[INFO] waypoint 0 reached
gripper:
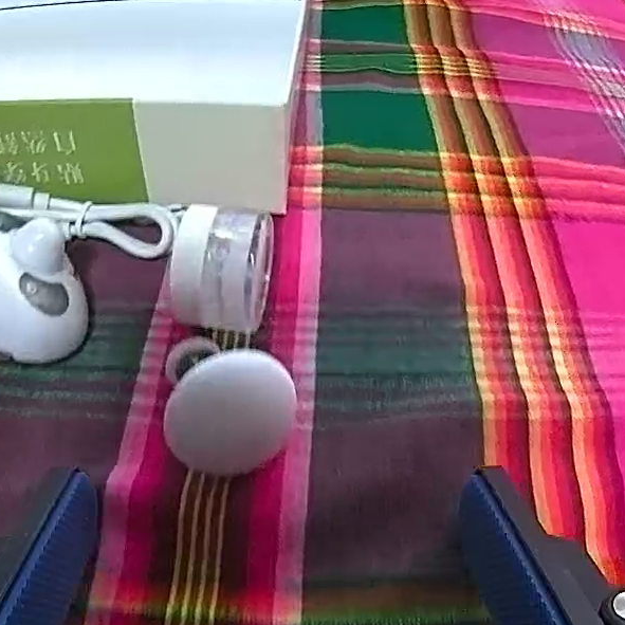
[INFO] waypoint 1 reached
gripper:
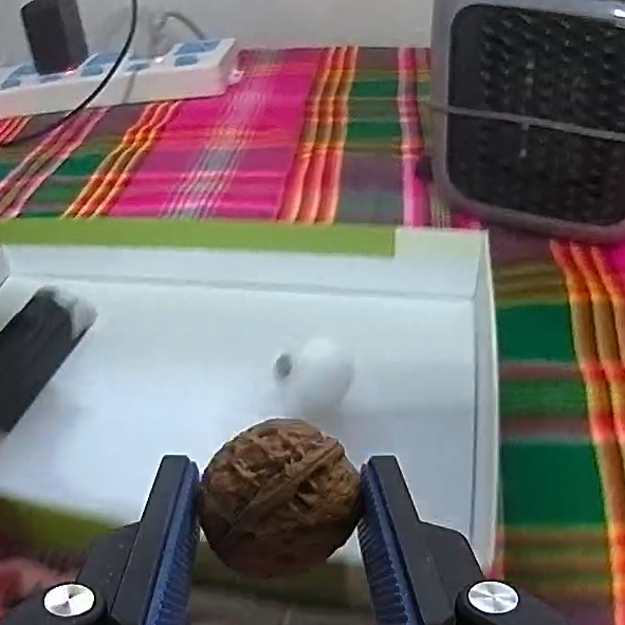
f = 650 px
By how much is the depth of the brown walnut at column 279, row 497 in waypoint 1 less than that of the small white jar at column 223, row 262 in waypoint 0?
3 cm.
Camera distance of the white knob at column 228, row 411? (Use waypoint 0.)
Roughly 12 cm.
